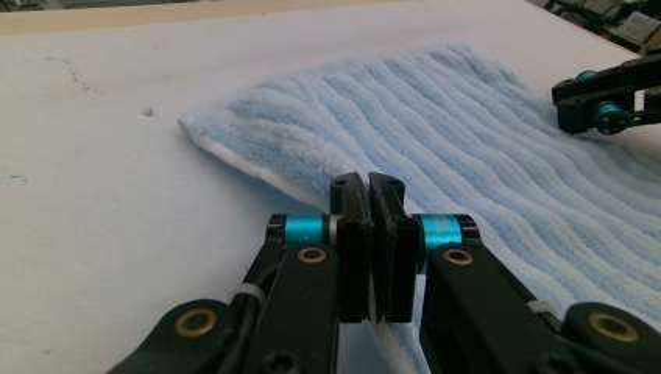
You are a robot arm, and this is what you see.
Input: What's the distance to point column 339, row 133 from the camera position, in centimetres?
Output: Point column 339, row 133 sits about 17.8 centimetres away.
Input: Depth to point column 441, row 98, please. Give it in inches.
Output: Roughly 9.0 inches from the viewpoint.
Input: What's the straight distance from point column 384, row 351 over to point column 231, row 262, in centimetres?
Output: Just about 6.4 centimetres.
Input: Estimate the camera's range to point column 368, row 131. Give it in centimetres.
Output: Maybe 18.9 centimetres.
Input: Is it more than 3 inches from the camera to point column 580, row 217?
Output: yes
